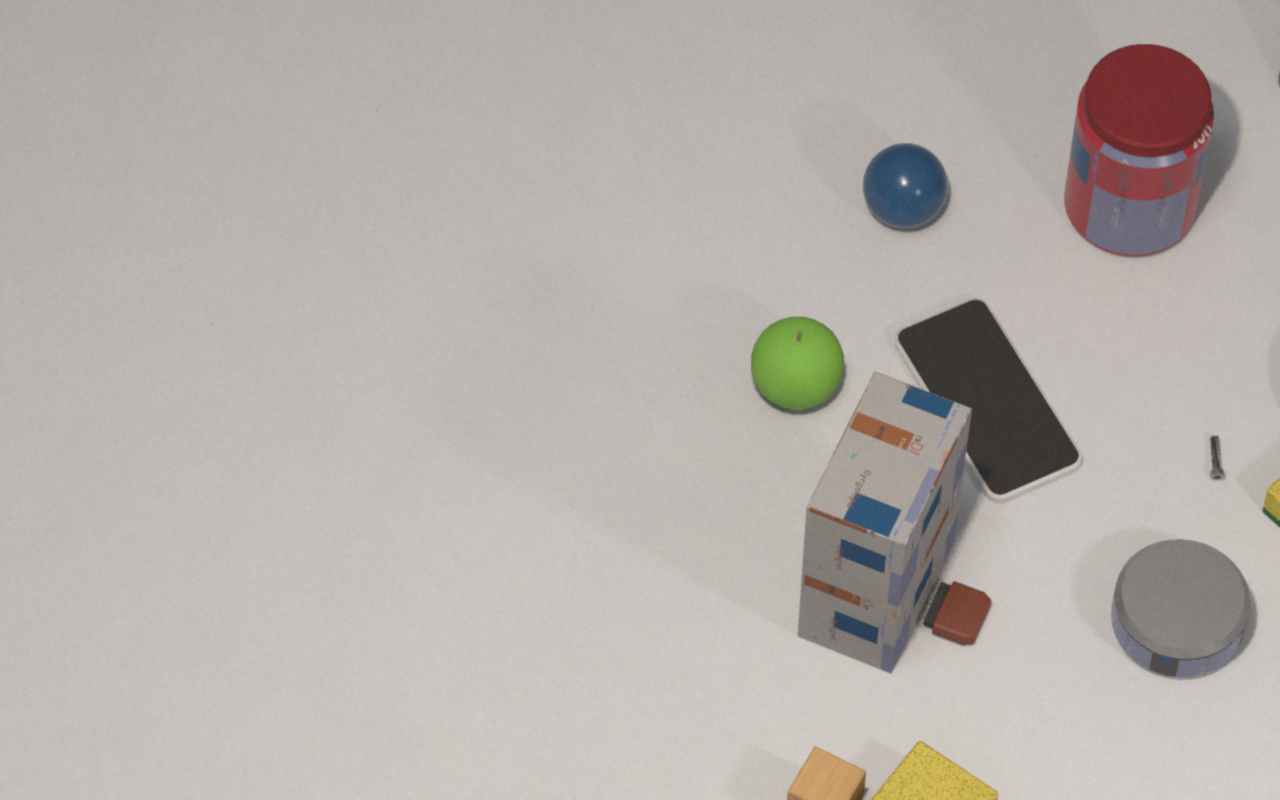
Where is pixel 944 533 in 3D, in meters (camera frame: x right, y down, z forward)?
(0.191, 0.084, 2.881)

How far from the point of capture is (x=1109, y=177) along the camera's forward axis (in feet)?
9.755

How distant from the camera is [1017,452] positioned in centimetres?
296.1

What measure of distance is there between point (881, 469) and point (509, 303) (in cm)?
36.2

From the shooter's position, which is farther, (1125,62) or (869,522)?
(1125,62)

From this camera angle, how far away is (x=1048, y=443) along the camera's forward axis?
9.727 ft

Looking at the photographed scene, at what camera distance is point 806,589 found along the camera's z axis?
2.844 metres

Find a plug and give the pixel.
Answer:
[957, 612]

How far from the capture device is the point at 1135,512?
2.948 m

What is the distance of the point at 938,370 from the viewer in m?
2.993

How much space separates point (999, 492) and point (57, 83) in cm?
70.6

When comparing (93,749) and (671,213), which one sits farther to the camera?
(671,213)

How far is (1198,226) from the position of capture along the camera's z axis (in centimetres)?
306.1

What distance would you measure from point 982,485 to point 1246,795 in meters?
0.268

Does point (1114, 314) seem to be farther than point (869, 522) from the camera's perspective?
Yes

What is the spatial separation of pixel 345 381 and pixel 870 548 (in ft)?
1.367

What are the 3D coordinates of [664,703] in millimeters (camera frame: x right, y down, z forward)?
(15, 190, 2876)

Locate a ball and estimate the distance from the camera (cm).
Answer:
(905, 185), 301.5 cm

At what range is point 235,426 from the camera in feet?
9.773
